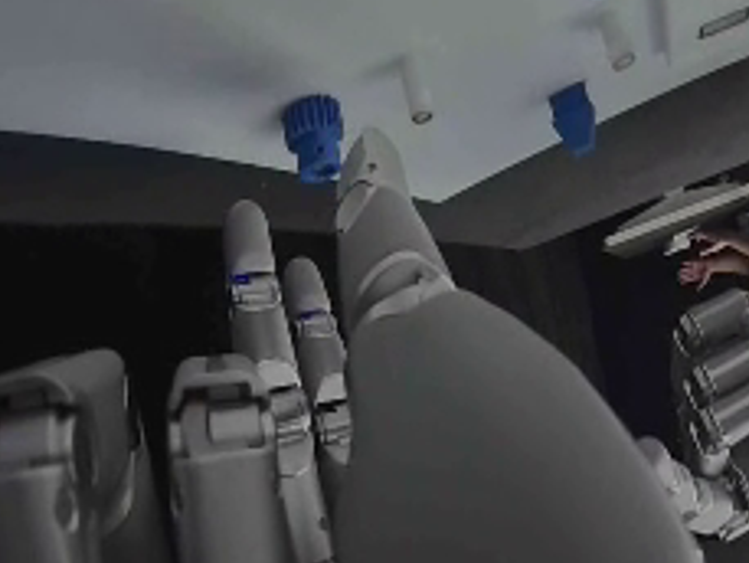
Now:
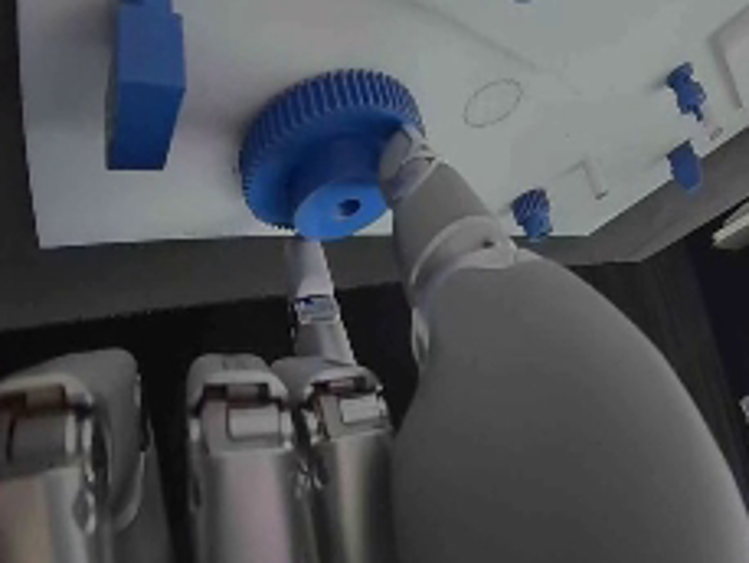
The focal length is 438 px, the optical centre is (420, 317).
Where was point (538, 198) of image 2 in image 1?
[326, 105]
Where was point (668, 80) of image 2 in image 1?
out of view
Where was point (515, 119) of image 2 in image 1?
out of view
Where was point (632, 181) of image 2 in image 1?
[500, 127]
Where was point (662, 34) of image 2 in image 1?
out of view
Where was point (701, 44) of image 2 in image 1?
out of view
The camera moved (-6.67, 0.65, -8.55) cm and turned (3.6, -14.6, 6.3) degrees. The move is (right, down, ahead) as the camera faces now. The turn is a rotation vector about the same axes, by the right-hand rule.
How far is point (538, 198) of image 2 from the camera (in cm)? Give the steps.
In image 1: (326, 105)
Lens distortion: too large to triangulate
Estimated depth ~ 23.7 cm
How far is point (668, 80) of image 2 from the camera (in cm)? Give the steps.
In image 1: out of view, so can't triangulate
Estimated depth ~ 17.3 cm
